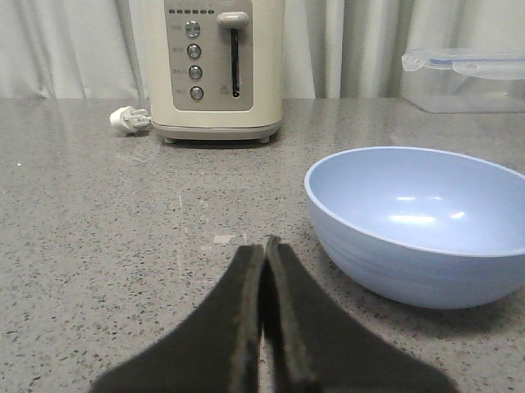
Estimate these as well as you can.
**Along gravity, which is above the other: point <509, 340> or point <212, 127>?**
Point <212, 127>.

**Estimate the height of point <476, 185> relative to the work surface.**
42 millimetres.

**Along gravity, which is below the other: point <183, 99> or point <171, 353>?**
Point <183, 99>.

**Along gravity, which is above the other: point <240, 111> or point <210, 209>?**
Point <240, 111>.

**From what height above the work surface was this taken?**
154 millimetres.

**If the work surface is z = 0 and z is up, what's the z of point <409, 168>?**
43 millimetres.

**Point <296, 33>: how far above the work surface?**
100 millimetres.

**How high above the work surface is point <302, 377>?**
102 millimetres.

